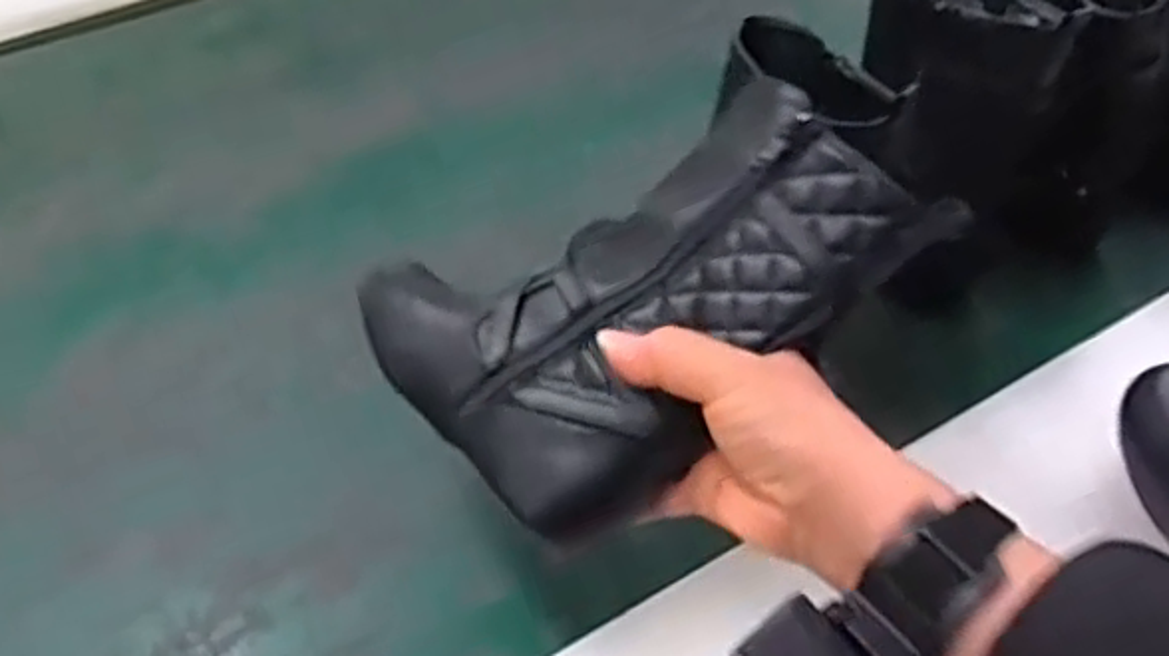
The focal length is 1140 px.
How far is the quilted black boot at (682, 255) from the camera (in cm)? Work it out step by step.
Opposite edges: (437, 431), (813, 102)
True size ≈ 22.1 cm
Apparent size = √((813 − 437)² + (431 − 102)²) = 500 px
Distance = focal length × true size / apparent size = 1140 × 22.1 / 500 = 50.4 cm
